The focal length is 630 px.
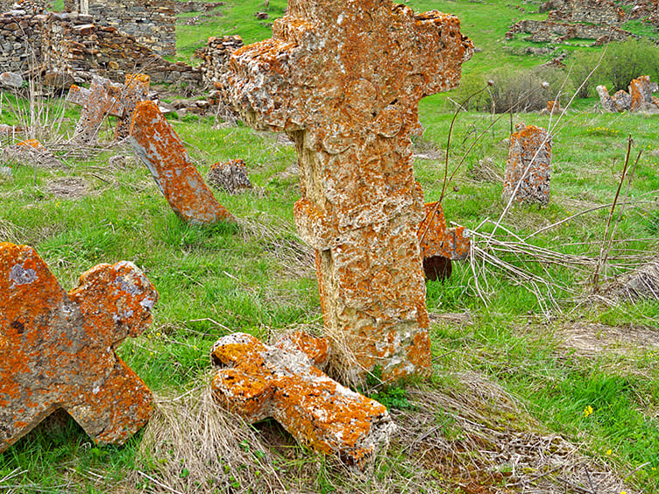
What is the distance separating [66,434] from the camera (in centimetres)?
326

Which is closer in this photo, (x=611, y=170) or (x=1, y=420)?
(x=1, y=420)

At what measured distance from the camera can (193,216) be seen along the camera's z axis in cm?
646

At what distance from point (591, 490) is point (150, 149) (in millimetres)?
5036

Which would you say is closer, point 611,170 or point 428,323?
point 428,323

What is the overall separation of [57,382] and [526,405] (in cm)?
263

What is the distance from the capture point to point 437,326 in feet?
15.6

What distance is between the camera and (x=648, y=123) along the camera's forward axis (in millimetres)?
14695

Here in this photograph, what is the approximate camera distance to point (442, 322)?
191 inches

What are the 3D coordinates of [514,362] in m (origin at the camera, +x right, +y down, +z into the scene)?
(1.24, 0.77, 4.36)

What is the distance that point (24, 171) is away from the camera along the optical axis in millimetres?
8162

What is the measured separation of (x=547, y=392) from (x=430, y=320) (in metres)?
1.08

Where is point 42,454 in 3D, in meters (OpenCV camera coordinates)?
(-1.48, 1.06, 3.14)

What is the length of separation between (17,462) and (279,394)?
1.35 m

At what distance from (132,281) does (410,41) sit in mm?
2012

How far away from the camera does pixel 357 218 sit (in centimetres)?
364

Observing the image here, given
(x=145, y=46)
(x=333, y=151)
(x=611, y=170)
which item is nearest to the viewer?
(x=333, y=151)

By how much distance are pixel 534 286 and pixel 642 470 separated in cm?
221

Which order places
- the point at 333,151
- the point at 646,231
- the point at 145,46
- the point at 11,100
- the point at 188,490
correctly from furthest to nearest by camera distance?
the point at 145,46 → the point at 11,100 → the point at 646,231 → the point at 333,151 → the point at 188,490

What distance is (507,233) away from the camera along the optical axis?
6477mm

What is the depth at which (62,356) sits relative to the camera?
306cm

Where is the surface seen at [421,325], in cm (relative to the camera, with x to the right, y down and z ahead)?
(56, 48, 395)

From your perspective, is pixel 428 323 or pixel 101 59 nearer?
pixel 428 323
